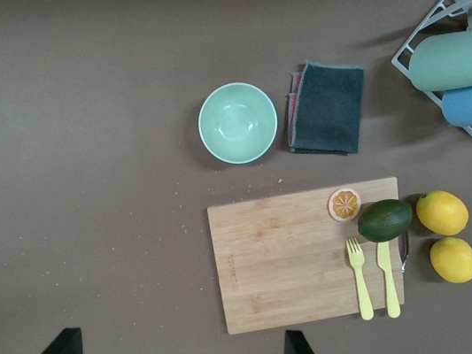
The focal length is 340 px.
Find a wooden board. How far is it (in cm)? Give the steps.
Position in the image: (305, 254)
Opposite edges: (301, 192), (321, 319)
Size in the image = √((321 − 301)² + (319 − 192)²) = 129 px
Actual size ≈ 23.6 cm
Depth = focal length × actual size ÷ size in the image = 340 × 23.6 ÷ 129 = 62.2 cm
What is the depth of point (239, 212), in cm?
58.6
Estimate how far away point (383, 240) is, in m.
0.552
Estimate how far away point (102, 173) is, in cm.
58.2
